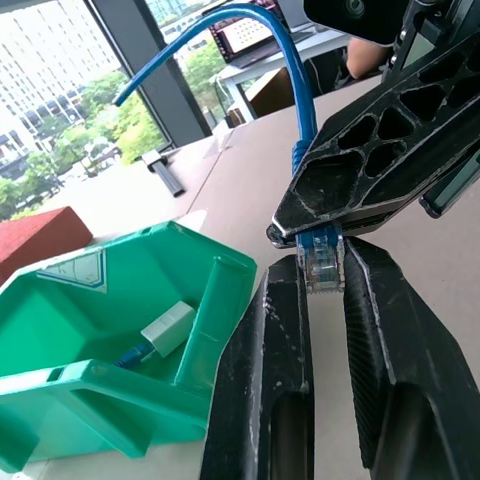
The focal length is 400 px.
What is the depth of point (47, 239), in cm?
44.4
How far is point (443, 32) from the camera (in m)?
0.112
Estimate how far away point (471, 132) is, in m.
0.097
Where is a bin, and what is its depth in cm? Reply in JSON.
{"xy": [49, 395], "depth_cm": 19.0}
